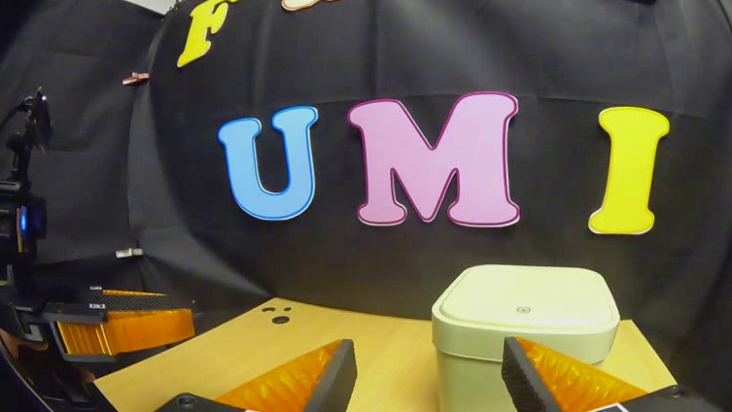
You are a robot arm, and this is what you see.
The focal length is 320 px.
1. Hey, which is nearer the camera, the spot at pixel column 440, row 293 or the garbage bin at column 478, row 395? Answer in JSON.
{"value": "garbage bin at column 478, row 395"}
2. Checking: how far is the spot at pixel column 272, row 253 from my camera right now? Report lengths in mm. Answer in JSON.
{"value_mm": 852}
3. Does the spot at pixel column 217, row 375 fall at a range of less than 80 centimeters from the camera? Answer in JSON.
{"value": true}
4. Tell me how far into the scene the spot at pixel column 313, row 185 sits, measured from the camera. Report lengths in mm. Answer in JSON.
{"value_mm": 728}
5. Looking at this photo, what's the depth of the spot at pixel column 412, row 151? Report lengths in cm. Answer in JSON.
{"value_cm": 63.3}
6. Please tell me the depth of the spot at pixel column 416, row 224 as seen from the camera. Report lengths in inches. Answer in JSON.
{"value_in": 26.8}
